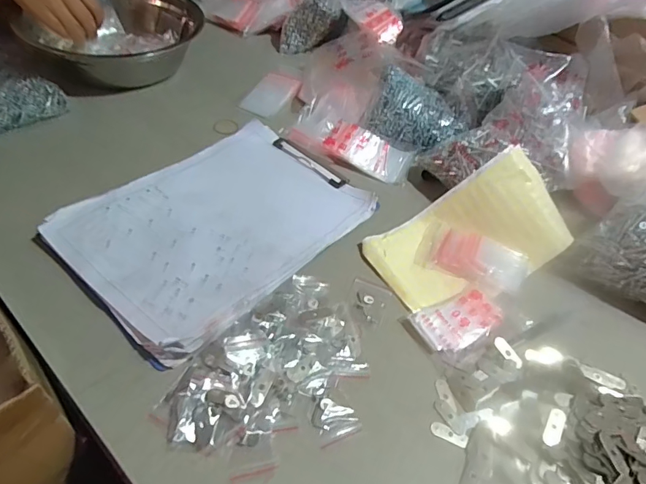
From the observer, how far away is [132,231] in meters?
0.47

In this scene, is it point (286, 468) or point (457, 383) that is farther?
point (457, 383)

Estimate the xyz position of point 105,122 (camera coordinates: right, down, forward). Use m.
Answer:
(-0.299, -0.164, 0.637)

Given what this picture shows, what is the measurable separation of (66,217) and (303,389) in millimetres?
291

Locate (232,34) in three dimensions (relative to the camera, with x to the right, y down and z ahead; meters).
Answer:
(-0.155, -0.355, 0.794)

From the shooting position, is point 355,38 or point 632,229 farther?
point 355,38

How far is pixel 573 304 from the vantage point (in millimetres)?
488

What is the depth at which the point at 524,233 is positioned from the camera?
52.2 centimetres

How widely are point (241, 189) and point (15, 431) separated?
1.022 ft

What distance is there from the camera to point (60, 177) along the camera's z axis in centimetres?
60.5

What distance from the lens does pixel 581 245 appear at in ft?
1.65

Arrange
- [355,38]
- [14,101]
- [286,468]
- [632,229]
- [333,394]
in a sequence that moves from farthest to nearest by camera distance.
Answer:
[355,38] > [14,101] > [632,229] > [333,394] > [286,468]

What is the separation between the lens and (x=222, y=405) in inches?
14.39

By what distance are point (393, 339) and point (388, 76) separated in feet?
1.17

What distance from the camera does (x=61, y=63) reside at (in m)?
0.61

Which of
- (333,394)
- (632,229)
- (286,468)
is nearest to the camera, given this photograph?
(286,468)

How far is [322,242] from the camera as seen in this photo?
50.3 centimetres

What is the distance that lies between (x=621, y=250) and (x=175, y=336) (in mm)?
443

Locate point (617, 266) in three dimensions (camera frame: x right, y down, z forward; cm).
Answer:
(30.5, 2.5, 48.0)

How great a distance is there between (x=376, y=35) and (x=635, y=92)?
14.08 inches

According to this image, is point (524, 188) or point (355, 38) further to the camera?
point (355, 38)

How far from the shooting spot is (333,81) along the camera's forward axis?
0.65 m

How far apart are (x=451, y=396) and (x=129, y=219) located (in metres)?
0.36
